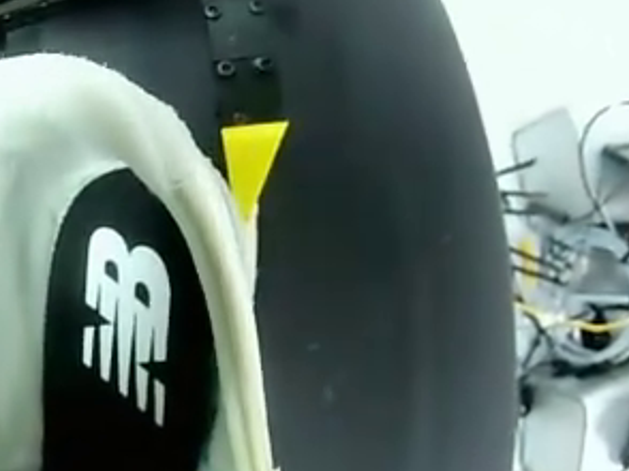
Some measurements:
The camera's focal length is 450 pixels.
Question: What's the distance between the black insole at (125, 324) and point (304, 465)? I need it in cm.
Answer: 10 centimeters

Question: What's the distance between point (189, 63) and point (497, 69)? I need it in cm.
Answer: 117 centimeters

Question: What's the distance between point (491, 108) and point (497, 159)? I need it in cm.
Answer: 16 centimeters

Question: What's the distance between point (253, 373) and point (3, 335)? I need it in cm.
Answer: 7 centimeters

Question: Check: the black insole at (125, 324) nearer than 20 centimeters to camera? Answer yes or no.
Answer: yes

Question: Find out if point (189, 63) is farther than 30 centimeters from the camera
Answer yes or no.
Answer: no

